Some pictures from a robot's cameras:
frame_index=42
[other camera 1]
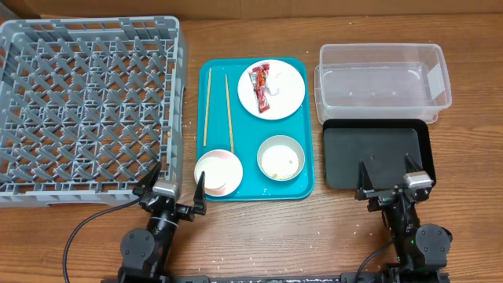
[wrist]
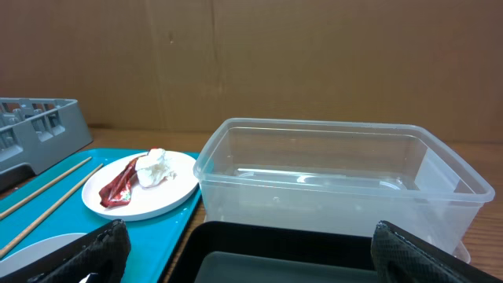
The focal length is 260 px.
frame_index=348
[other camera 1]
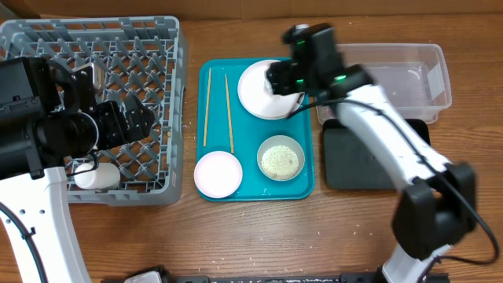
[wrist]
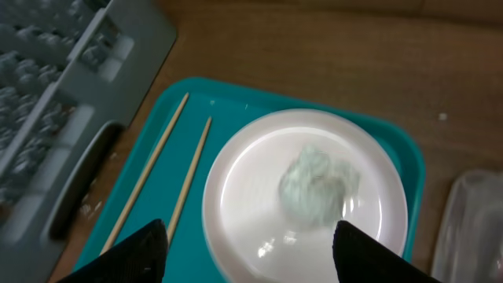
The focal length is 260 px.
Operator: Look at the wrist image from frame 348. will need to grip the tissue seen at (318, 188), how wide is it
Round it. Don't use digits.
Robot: six centimetres
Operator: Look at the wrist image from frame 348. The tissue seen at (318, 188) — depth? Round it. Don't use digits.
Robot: twenty-five centimetres
